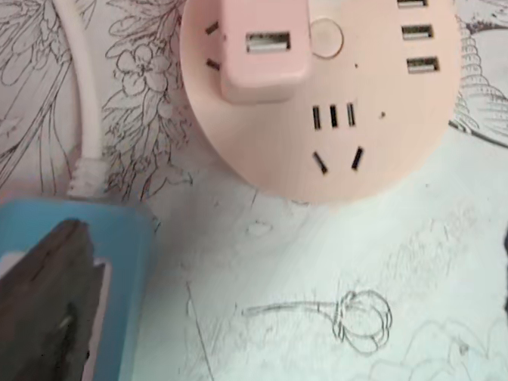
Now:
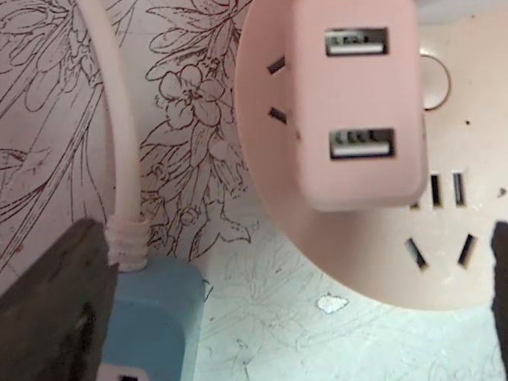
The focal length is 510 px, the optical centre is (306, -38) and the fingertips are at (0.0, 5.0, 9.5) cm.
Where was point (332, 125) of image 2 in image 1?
[248, 29]
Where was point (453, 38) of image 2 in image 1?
[344, 6]
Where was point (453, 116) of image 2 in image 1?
[345, 61]
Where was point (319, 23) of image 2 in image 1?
out of view
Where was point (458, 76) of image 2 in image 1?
[348, 32]
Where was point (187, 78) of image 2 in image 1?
[140, 55]
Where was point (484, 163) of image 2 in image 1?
[369, 94]
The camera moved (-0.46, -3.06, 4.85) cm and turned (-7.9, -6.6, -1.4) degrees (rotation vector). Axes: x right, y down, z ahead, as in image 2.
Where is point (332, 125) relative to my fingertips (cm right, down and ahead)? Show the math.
In image 1: (248, 29)
Lens distortion: small
Without the rotation = (248, 29) rotated by (7.9, 6.6, 1.4) degrees = (307, -43)
Parallax in y = -43 − 125 = -168 px
Pixels from centre = -43 − (-38) = -5 px
Depth = (focal length × move down − pixels from centre × move ahead) ÷ parallax = (510 × (-3.06) − (-5) × 4.85) ÷ (-168) = (-1560.6 − (-24.25)) ÷ (-168) = -1536.35 ÷ (-168) = 9.1 cm
Right of the camera ≈ 0.5 cm
Down from the camera ≈ 2.7 cm
Offset = (right, down, depth) − fingertips = (0.5, 2.7, 9.1) − (0.0, 5.0, 9.5) = (0.5, -2.3, -0.4) cm
Would the fingertips close on that exact spot? no
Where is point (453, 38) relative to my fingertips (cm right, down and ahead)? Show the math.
In image 1: (344, 6)
Lens distortion: small
Without the rotation = (344, 6) rotated by (7.9, 6.6, 1.4) degrees = (404, -63)
Parallax in y = -63 − 38 = -101 px
Pixels from centre = -63 − (-38) = -25 px
Depth = (focal length × move down − pixels from centre × move ahead) ÷ parallax = (510 × (-3.06) − (-25) × 4.85) ÷ (-101) = (-1560.6 − (-121.25)) ÷ (-101) = -1439.35 ÷ (-101) = 14.3 cm
Right of the camera ≈ 4.2 cm
Down from the camera ≈ 2.0 cm
Offset = (right, down, depth) − fingertips = (4.2, 2.0, 14.3) − (0.0, 5.0, 9.5) = (4.2, -3.0, 4.8) cm
Would the fingertips close on that exact spot? no
